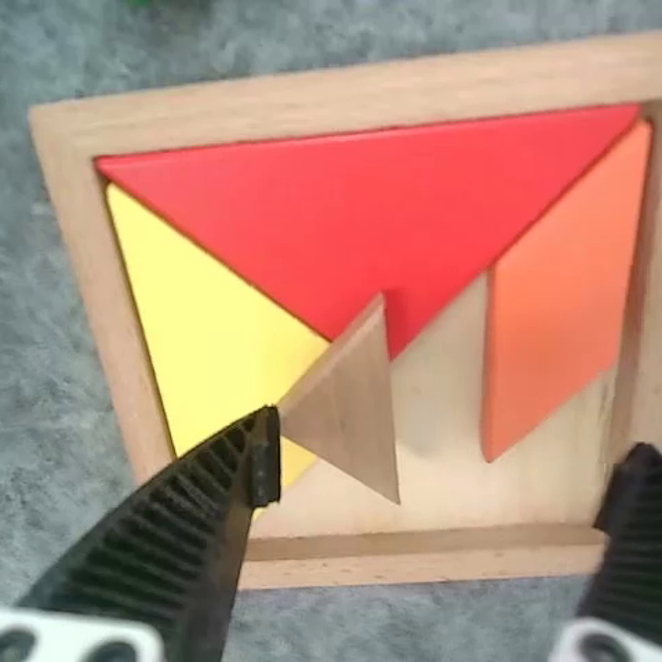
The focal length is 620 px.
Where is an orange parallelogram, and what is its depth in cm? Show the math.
Position in the image: (559, 304)
Edges: (489, 282), (627, 301)
Size in pixels = √((627 - 489)² + (301 - 282)²) = 139 px
Real size ≈ 2.8 cm
Distance from the camera = focal length × real size / size in pixels = 620 × 2.8 / 139 = 12.5 cm
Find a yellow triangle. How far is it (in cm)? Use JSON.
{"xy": [200, 338], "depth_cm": 13.9}
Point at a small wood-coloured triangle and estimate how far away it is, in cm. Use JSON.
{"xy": [352, 414], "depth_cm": 12.9}
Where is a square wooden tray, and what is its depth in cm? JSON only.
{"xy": [345, 97], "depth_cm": 11.4}
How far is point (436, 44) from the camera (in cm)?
11.6
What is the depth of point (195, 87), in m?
0.114
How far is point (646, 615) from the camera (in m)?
0.079
